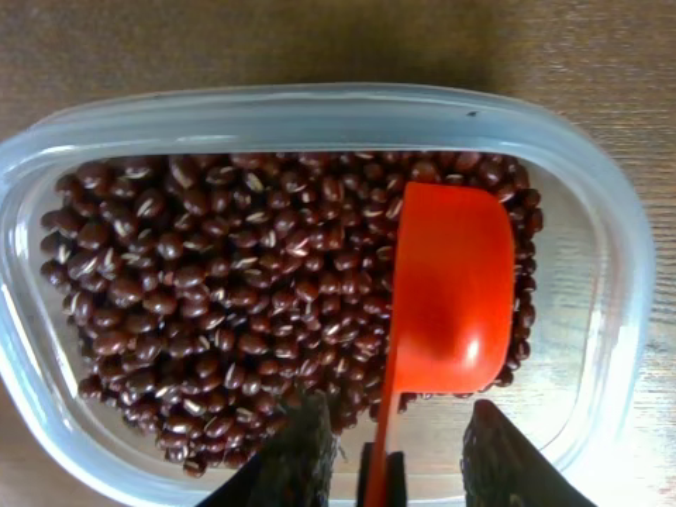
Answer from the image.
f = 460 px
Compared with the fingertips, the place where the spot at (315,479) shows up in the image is lower.
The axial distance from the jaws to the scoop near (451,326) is 2.0 cm.
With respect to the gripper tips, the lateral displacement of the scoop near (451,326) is 1.1 cm to the right.
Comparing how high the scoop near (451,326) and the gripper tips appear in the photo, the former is higher.
